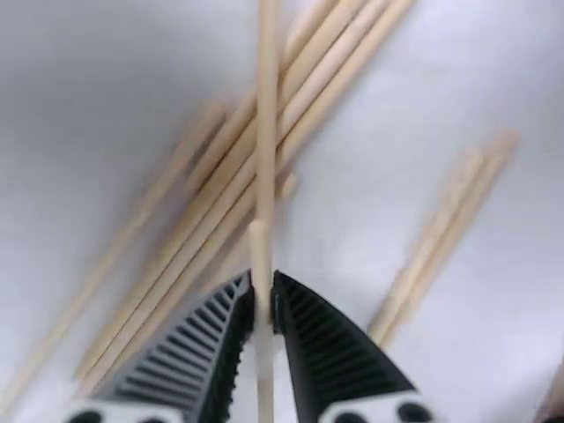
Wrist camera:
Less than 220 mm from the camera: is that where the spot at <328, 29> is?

Yes

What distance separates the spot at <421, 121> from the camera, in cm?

13.8 cm

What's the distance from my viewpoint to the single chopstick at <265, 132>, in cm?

13.9 cm

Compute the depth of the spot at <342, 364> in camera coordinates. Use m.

0.091 m

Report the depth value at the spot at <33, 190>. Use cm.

15.4 cm

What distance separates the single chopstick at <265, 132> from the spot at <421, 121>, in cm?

5.4 cm

